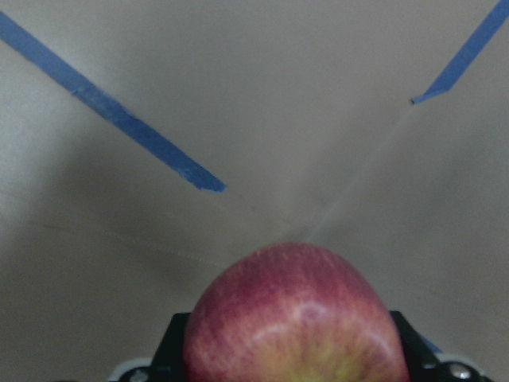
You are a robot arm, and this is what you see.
On the wrist camera, does the arm need to shift up or down to be pointed dead at the apple? Answer in a sentence.
=> As shown by the wrist cam, the gripper reaches the apple in aim by moving up.
How far is the apple from where the picture was taken? Answer in a sentence.
=> The apple sits 0.120 m from the camera.
